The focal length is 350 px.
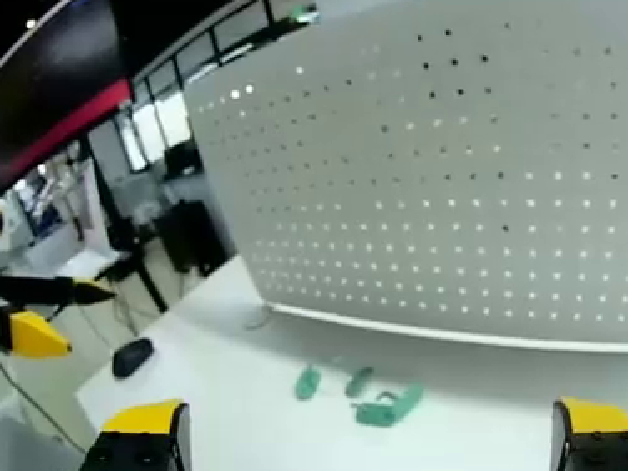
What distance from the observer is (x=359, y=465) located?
11.22 inches

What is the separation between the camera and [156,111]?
16.946 feet

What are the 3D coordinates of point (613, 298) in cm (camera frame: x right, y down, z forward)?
(28.7, 6.1, 24.9)

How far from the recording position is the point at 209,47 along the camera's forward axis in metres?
4.295

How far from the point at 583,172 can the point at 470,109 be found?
0.111m

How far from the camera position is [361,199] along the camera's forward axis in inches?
14.68

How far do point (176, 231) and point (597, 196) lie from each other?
107.50 inches

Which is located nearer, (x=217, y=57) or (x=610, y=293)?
(x=610, y=293)

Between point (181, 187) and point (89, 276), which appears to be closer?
point (89, 276)

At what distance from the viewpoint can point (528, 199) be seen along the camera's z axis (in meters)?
0.266

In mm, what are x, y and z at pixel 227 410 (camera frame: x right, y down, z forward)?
(-116, 218, 403)

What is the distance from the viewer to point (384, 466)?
275 millimetres

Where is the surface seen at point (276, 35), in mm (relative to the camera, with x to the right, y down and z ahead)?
(-520, -2332, 3691)

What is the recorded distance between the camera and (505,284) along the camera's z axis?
0.319 meters

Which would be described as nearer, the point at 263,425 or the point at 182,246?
the point at 263,425

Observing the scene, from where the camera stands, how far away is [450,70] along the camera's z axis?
253 mm

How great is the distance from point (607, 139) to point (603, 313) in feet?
0.594

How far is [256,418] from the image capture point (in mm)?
378

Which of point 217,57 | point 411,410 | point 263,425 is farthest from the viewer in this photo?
point 217,57

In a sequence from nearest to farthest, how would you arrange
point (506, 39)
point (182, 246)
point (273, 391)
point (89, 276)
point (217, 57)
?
point (506, 39)
point (273, 391)
point (89, 276)
point (182, 246)
point (217, 57)

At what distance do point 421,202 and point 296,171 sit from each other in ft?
0.495

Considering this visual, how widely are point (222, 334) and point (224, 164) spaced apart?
0.905 ft

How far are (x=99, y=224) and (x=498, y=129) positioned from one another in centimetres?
89.1
